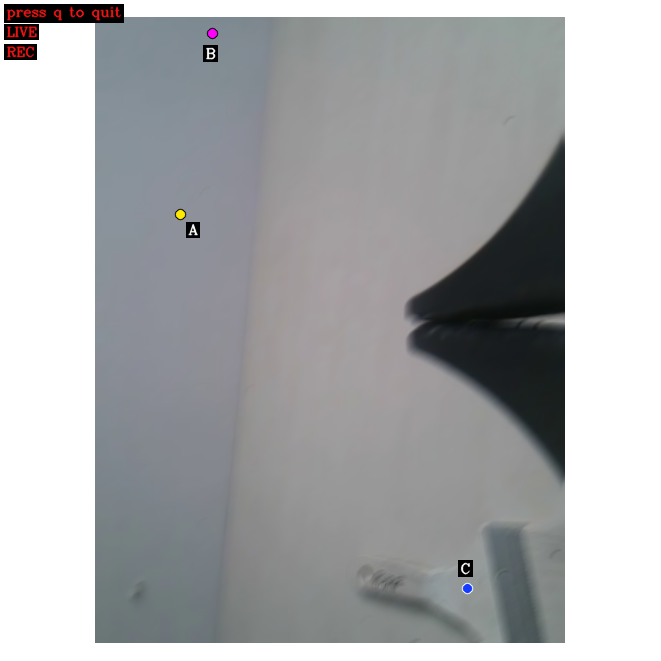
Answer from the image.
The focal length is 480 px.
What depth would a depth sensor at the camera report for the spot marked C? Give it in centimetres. 33.4
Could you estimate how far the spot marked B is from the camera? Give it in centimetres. 60.8
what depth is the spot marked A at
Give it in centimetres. 61.4
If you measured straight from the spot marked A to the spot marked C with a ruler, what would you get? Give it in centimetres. 50.8
